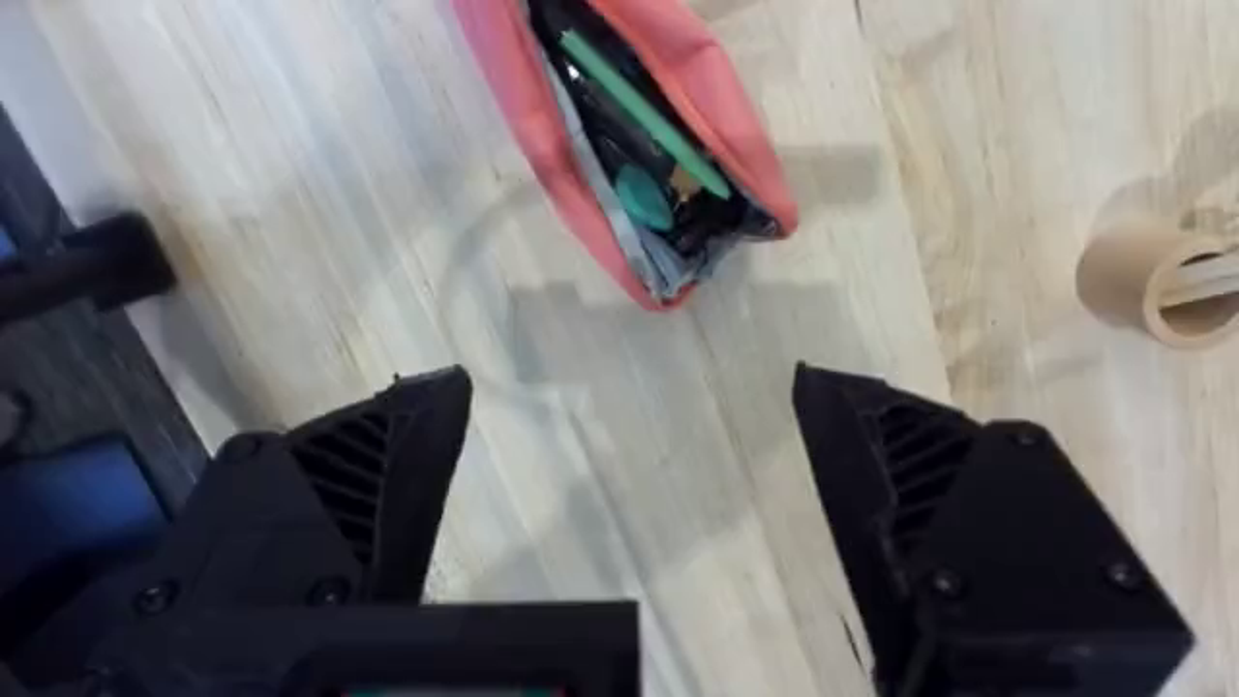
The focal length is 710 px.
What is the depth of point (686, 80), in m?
0.317
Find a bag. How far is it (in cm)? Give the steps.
Position in the image: (612, 80)
Edges: (533, 170), (729, 63)
Size in the image = sqrt((729 - 533)^2 + (170 - 63)^2) = 223 px
Real size ≈ 9.9 cm
Depth = focal length * real size / size in the image = 710 * 9.9 / 223 = 31.5 cm
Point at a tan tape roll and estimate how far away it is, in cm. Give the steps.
Position in the image: (1133, 258)
Edges: (1157, 225), (1157, 339)
Size in the image = 339 - 225 = 114 px
Real size ≈ 6.2 cm
Depth = focal length * real size / size in the image = 710 * 6.2 / 114 = 38.6 cm
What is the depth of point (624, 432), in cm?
44.1
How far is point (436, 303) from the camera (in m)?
0.416
